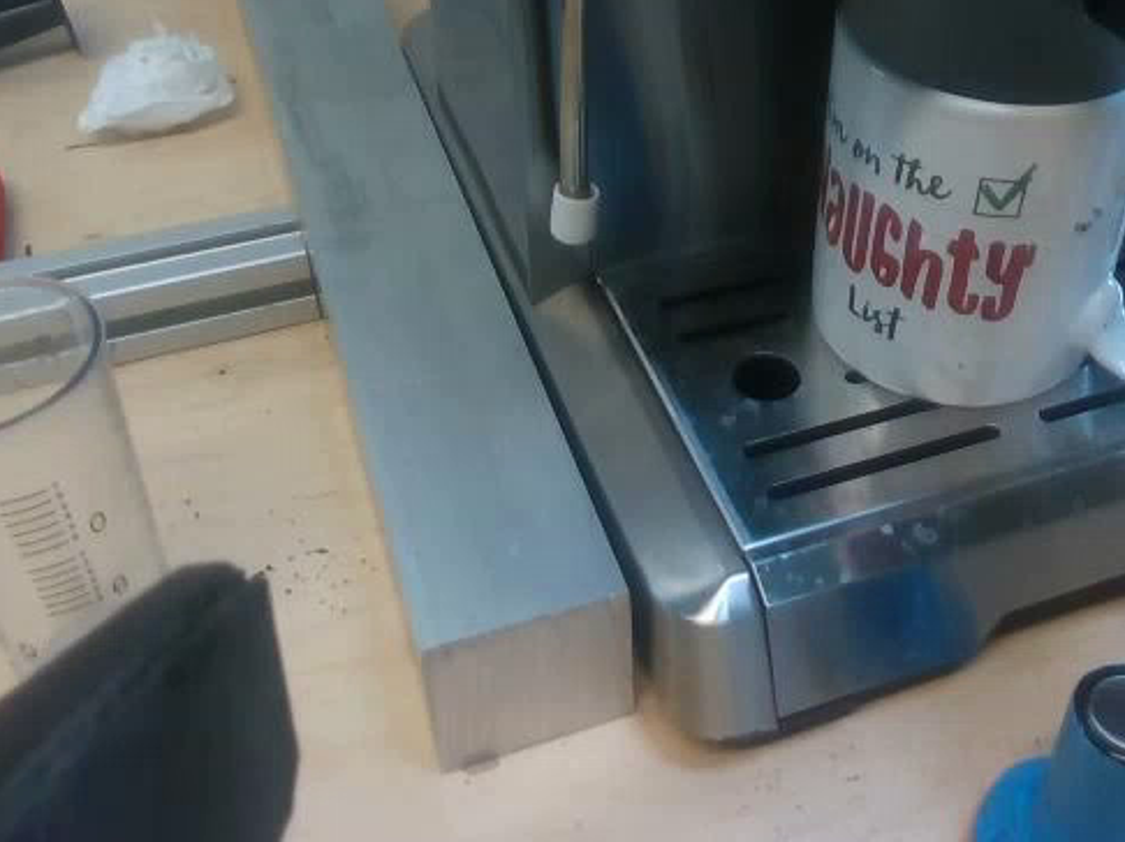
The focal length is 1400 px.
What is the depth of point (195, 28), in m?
0.616
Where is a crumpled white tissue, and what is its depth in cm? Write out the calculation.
Pixel: (160, 84)
Edges: (85, 107), (219, 62)
Span in the image = sqrt((219 - 85)^2 + (107 - 62)^2) = 141 px
Actual span ≈ 5.3 cm
Distance = focal length * actual span / span in the image = 1400 * 5.3 / 141 = 52.6 cm
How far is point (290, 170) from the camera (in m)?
0.461
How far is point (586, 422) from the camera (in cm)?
37.0
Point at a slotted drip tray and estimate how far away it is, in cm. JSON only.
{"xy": [915, 449], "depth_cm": 35.8}
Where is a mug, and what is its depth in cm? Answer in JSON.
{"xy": [982, 218], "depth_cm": 33.1}
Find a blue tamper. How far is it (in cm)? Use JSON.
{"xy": [1107, 750], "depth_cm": 28.2}
